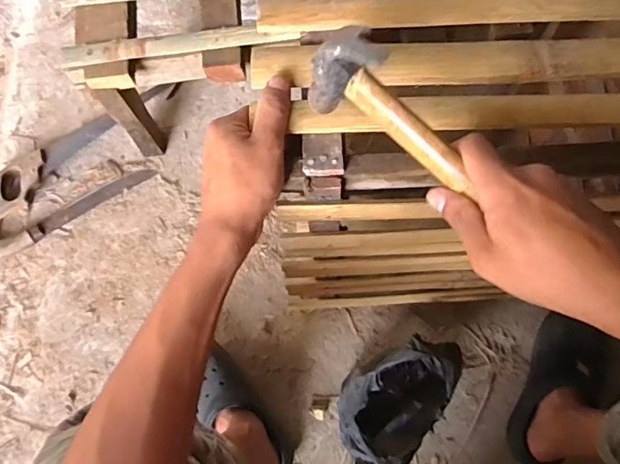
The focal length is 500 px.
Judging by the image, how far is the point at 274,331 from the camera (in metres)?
0.913

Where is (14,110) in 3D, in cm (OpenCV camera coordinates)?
(-63.5, -26.2, 109.0)

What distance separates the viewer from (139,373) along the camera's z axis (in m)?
0.323

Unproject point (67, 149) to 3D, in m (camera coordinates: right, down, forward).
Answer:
(-0.491, -0.167, 1.025)

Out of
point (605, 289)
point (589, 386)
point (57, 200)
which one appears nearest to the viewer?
point (605, 289)

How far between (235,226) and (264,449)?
0.515 metres

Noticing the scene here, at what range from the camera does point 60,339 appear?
92.7cm

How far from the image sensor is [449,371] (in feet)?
2.424

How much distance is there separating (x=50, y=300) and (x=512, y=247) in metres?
0.904

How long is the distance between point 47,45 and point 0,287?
0.541 meters

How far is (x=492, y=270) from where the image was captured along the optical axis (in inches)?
11.76

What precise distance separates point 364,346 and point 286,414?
179 mm

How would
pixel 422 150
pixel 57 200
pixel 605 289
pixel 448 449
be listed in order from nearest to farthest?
pixel 605 289
pixel 422 150
pixel 448 449
pixel 57 200

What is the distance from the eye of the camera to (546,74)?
1.268 ft

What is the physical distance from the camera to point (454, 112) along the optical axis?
37.9cm

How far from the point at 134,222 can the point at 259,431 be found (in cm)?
48.2

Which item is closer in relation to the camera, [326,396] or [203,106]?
[326,396]

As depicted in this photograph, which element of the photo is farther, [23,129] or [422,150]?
[23,129]

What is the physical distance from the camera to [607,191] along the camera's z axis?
1.804 feet

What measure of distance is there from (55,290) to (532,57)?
0.901 metres

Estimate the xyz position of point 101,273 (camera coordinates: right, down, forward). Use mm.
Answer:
(-396, 78, 964)

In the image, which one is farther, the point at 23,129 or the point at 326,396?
the point at 23,129

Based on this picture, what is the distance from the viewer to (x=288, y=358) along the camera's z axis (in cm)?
89.4
